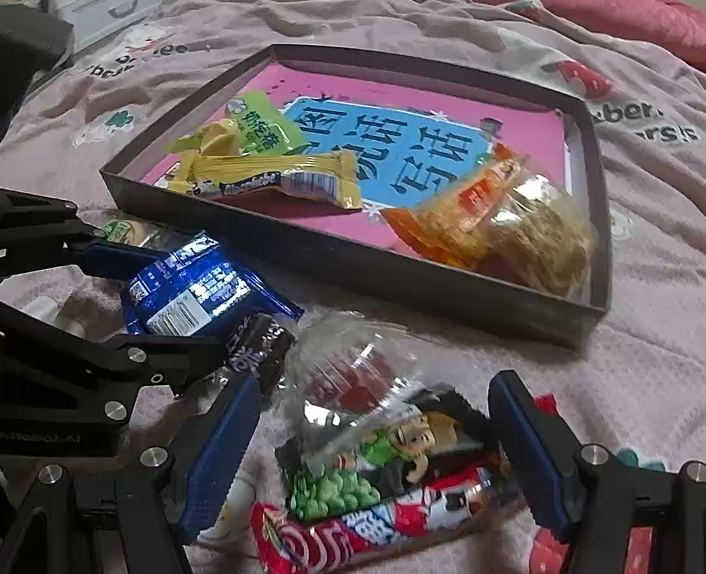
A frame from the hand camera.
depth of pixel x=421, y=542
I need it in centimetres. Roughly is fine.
approximately 11 centimetres
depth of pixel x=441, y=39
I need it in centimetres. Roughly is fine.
approximately 39 centimetres
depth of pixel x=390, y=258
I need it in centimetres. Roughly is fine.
approximately 16 centimetres
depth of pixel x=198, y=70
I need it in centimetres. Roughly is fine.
approximately 34 centimetres
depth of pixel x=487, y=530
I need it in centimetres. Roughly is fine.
approximately 12 centimetres
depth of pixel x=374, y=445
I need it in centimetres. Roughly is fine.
approximately 12 centimetres
